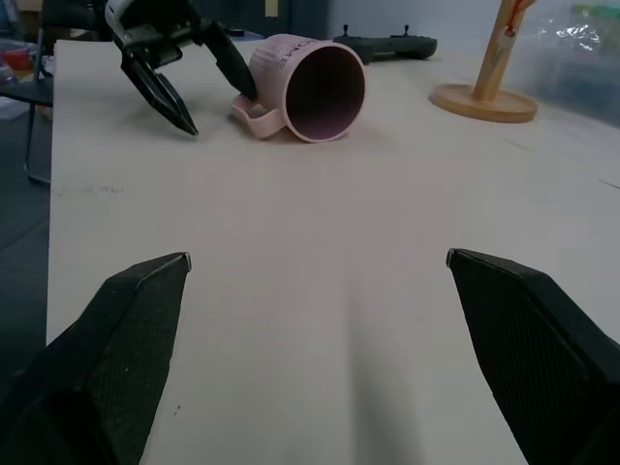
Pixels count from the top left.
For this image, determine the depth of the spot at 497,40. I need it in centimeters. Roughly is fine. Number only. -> 42
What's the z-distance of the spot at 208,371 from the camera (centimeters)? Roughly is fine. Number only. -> 14
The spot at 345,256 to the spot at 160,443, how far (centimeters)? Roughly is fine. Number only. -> 12
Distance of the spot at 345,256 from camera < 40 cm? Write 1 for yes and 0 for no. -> 1
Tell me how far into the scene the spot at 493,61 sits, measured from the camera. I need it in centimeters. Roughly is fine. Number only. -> 44
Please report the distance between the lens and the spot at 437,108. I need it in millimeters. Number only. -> 451
